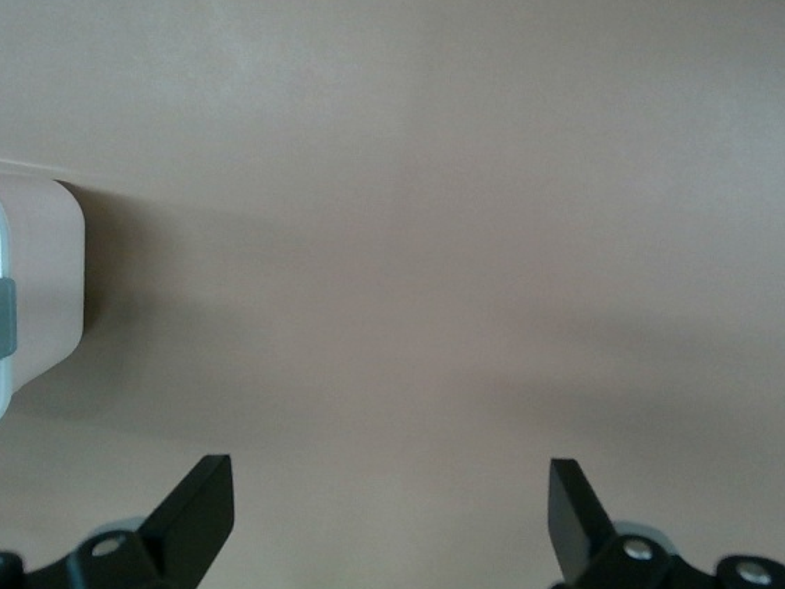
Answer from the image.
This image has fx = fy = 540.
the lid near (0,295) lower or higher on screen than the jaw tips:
higher
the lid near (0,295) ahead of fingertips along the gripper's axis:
24.7 cm
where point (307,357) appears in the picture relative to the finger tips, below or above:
above
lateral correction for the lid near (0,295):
left
